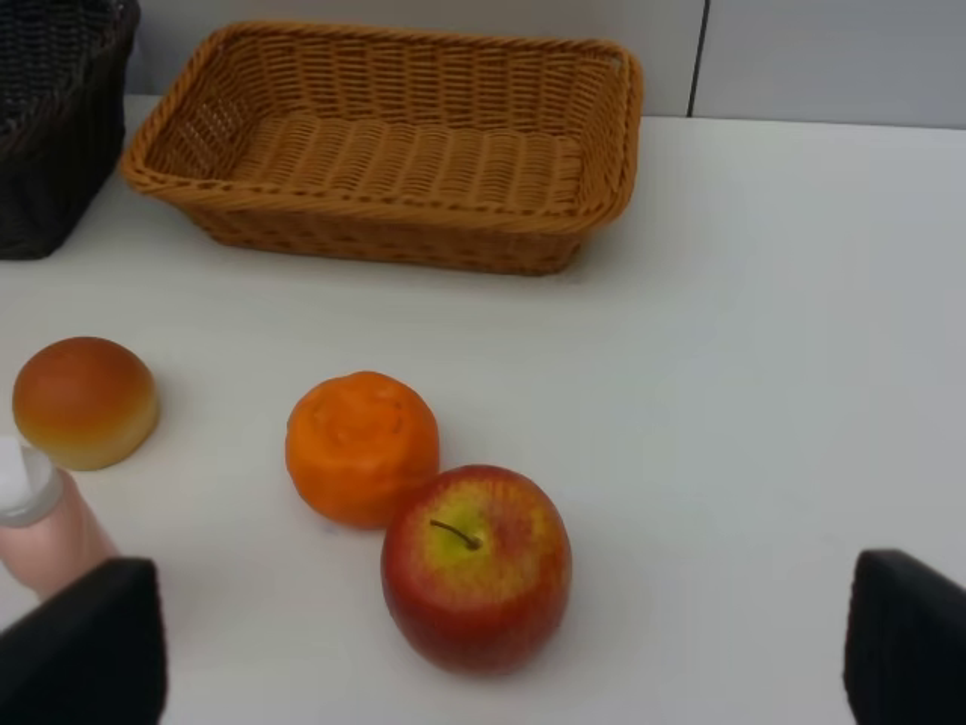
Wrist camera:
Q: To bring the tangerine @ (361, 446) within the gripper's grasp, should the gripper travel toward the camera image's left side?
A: Yes
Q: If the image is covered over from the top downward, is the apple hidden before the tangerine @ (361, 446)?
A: No
